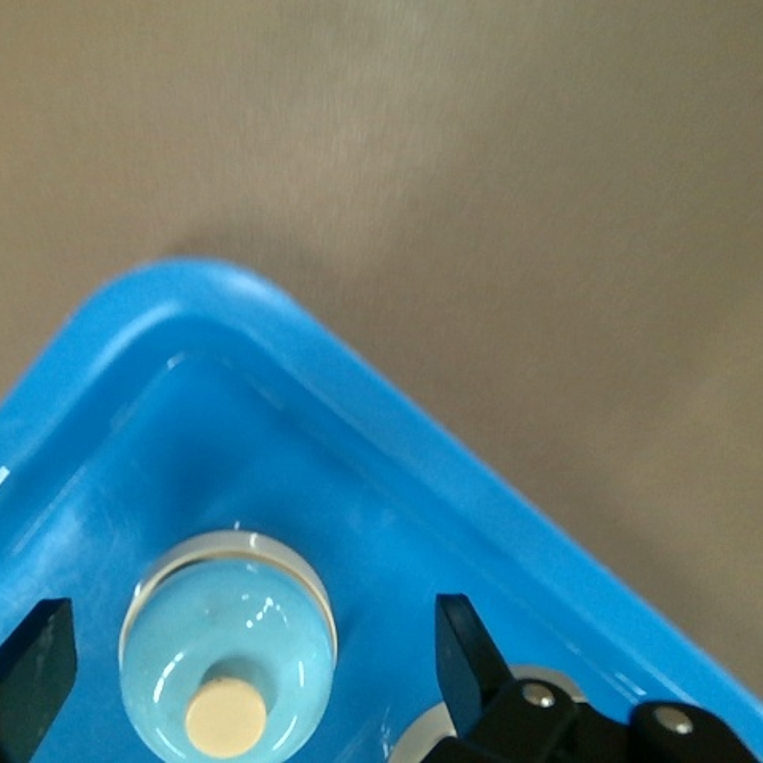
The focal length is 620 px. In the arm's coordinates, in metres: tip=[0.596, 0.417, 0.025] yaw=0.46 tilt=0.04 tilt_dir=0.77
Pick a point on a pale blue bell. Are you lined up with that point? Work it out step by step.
Pale blue bell: pixel (231, 646)
Where the gripper would land: (253, 608)
Gap right in the image ≈ -0.005 m
Gap up in the image ≈ -0.006 m
Image right, in the arm's axes = (cos(yaw), sin(yaw)) = (cos(0.46), sin(0.46)) = (0.896, 0.444)
Image up, in the arm's axes = (-sin(yaw), cos(yaw)) = (-0.444, 0.896)
Move = gap right * image right + gap up * image up = -0.005 * (0.896, 0.444) + (-0.006) * (-0.444, 0.896) = (-0.002, -0.008) m
New position = tip + move = (0.596, 0.417) + (-0.002, -0.008) = (0.594, 0.409) m
Length of the move = sqrt((-0.002)^2 + (-0.008)^2) = 0.008 m
Lined up (within 0.02 m)? 0.008 < 0.02, so yes
